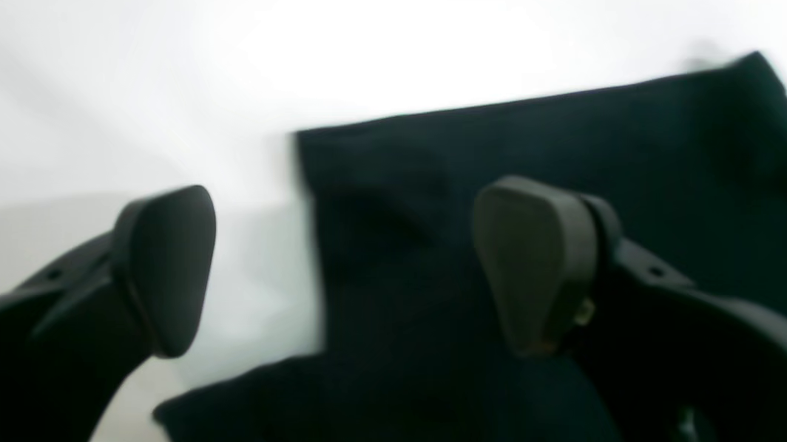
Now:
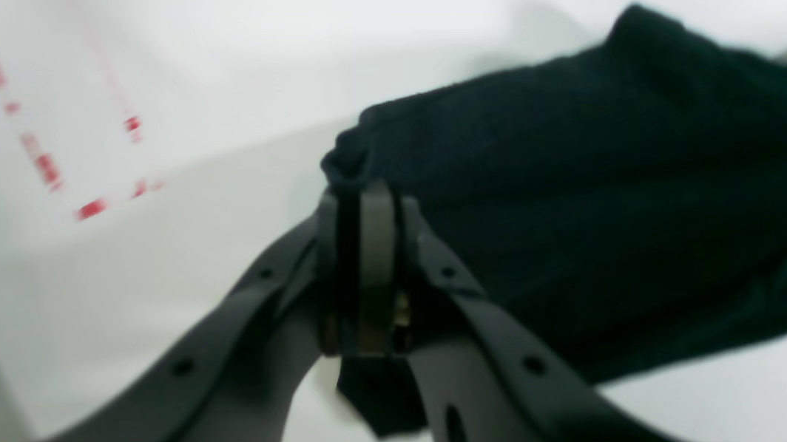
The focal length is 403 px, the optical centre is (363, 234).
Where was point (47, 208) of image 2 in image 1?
out of view
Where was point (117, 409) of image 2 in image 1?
on the gripper
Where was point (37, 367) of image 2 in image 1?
out of view
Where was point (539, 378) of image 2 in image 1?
on the gripper
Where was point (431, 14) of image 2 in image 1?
[382, 16]
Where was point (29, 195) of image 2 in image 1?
out of view
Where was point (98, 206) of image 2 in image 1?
out of view
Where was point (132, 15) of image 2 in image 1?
out of view
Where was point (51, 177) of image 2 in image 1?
out of view
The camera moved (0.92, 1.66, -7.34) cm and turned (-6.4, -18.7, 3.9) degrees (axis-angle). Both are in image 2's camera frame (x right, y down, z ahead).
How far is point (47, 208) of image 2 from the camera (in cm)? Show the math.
In image 1: out of view, so can't triangulate
Estimated depth ≈ 27.6 cm
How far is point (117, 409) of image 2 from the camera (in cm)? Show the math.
In image 1: it moves with the camera, so can't triangulate
Estimated depth ≈ 5.5 cm
